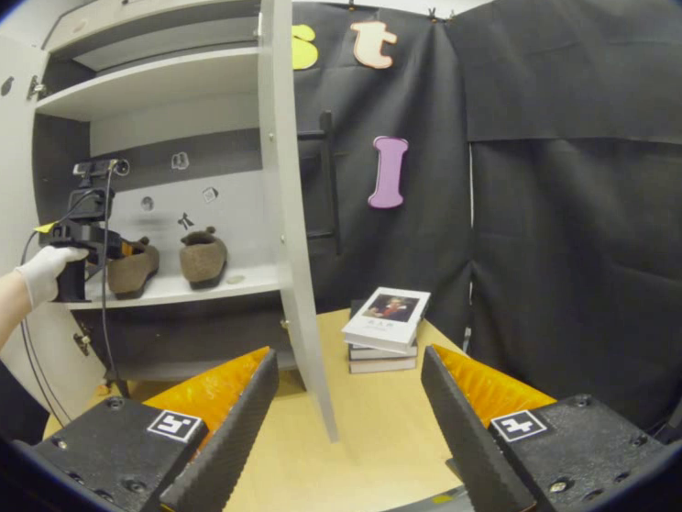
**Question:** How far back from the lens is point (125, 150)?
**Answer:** The z-distance from the camera to point (125, 150) is 55.6 centimeters.

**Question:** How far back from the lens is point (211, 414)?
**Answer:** The z-distance from the camera to point (211, 414) is 8.3 centimeters.

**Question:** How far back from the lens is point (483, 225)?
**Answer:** The z-distance from the camera to point (483, 225) is 107.5 centimeters.

